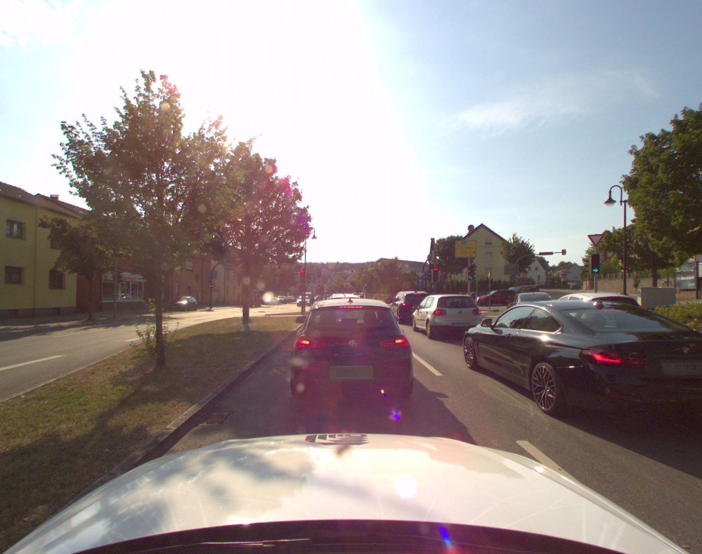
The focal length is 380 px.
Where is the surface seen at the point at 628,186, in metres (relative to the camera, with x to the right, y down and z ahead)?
(11.04, -3.58, 15.97)

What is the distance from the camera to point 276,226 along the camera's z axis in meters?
15.5

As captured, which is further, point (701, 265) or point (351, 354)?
point (701, 265)

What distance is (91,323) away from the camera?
20949 mm

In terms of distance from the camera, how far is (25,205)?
2244 centimetres

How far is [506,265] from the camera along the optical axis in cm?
5549

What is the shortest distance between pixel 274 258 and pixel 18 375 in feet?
34.1

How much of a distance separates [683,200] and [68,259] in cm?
2871

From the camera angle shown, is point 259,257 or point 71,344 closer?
point 71,344

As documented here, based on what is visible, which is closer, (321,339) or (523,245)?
(321,339)

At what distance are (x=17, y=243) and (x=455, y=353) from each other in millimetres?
26267

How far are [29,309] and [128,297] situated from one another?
39.2 feet

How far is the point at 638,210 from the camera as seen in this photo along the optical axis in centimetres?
1475

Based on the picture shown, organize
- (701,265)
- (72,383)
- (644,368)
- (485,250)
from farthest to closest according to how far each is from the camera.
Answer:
(485,250), (701,265), (72,383), (644,368)

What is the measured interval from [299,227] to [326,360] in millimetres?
12732

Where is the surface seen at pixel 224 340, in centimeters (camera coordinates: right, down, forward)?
(-405, 199, 1175)

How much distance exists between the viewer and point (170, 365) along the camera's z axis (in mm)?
7216

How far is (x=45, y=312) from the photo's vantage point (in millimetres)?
24039

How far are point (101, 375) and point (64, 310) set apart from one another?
2526 cm

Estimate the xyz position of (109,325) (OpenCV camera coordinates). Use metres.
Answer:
(-13.08, 2.57, 19.59)

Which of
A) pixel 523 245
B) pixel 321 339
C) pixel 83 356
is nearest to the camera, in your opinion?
pixel 321 339

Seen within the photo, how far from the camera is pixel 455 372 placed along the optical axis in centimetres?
715

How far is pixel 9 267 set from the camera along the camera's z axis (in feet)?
70.5
